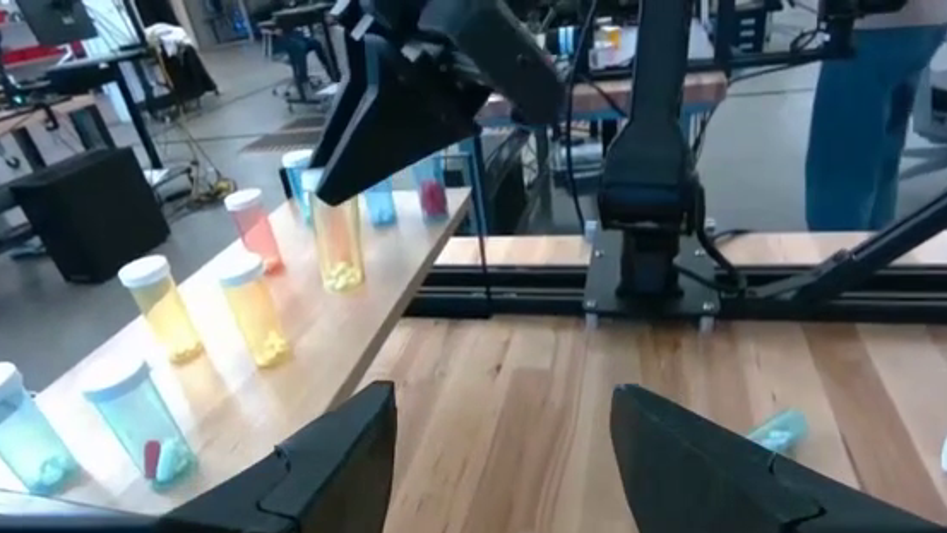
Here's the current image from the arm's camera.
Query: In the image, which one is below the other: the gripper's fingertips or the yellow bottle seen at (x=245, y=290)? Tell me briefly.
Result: The gripper's fingertips appear below the yellow bottle seen at (x=245, y=290) in the image.
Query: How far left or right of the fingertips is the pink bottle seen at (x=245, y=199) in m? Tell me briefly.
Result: My estimate is 0.168 m left.
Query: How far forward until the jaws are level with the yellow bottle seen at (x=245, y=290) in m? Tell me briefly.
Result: Estimated 0.181 m.
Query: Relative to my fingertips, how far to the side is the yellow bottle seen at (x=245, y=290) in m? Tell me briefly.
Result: Best guess: 0.126 m left.
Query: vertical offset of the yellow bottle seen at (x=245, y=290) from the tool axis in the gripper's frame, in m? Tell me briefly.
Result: Move 0.033 m down.
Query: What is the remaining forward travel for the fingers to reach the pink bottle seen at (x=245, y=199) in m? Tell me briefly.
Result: 0.302 m from the fingertips.
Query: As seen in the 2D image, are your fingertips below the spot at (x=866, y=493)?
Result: No.
